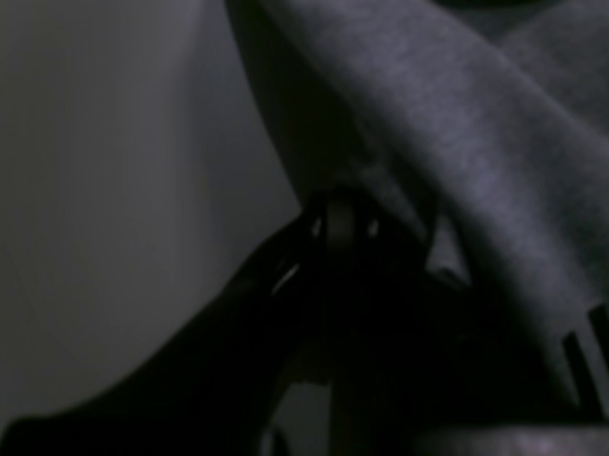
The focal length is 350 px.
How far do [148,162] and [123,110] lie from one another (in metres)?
0.017

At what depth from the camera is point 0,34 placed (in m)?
0.104

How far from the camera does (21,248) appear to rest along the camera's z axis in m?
0.105

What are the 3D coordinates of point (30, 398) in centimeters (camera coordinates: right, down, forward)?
(-7.7, 4.8, 10.3)

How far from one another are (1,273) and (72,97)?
5.4 cm

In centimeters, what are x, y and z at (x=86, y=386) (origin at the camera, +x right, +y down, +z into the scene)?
(-6.2, 4.6, 10.4)

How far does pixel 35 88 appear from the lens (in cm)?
10.6

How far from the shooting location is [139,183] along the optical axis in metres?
0.109

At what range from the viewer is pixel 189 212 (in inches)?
4.37

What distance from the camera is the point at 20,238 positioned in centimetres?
10.5

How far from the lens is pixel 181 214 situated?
0.110m

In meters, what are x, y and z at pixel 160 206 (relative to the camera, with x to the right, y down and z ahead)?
(-0.043, -0.006, 0.110)

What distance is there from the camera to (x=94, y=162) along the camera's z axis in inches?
4.24

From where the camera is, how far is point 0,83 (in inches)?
4.11
